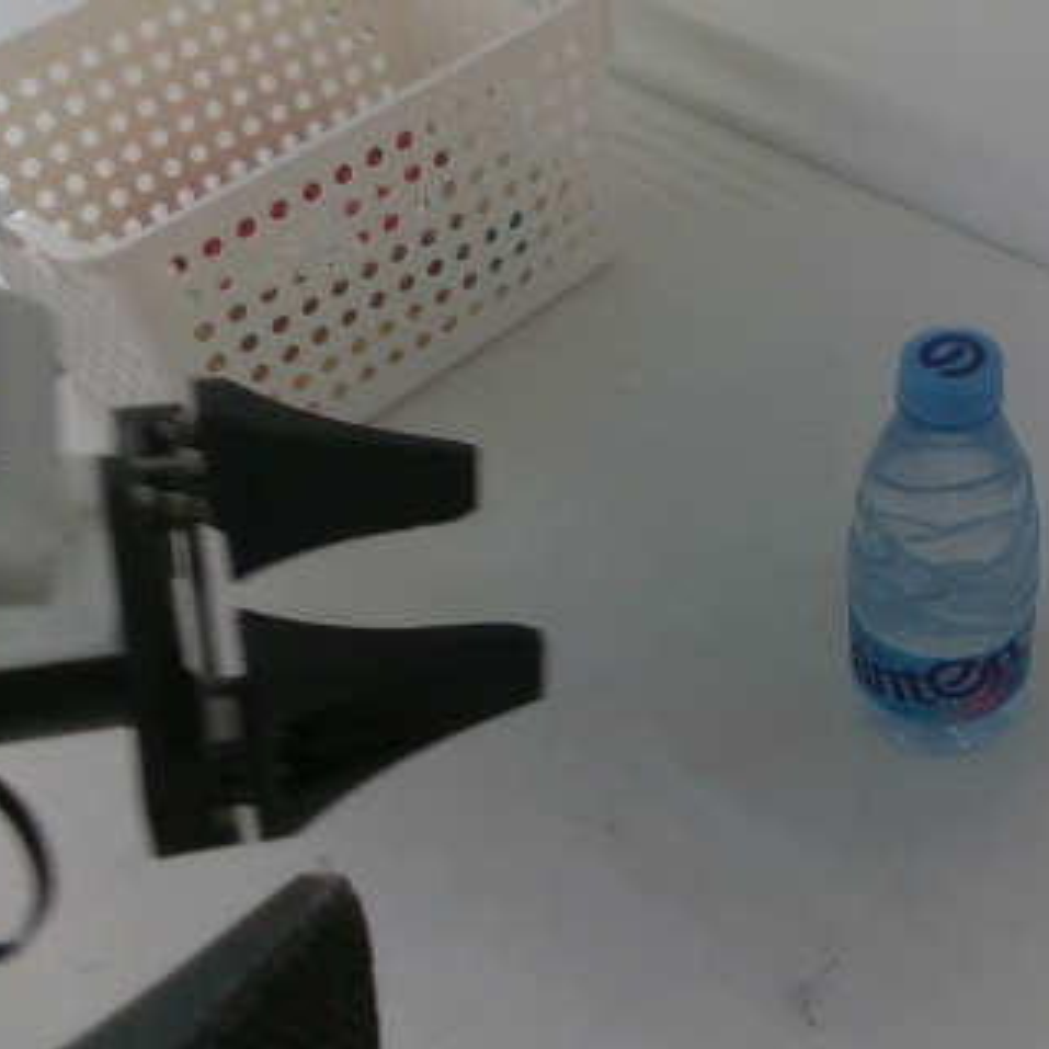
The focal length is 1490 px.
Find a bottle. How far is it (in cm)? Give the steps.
Location: (948, 498)
Edges: (850, 540), (1037, 540)
Span in pixels = 1037 - 850 = 187 px
True span ≈ 5.9 cm
Distance from the camera = focal length · true span / span in pixels = 1490 · 5.9 / 187 = 47.0 cm
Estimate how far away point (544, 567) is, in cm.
60.6
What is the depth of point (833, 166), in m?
0.778
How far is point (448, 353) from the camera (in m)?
0.685
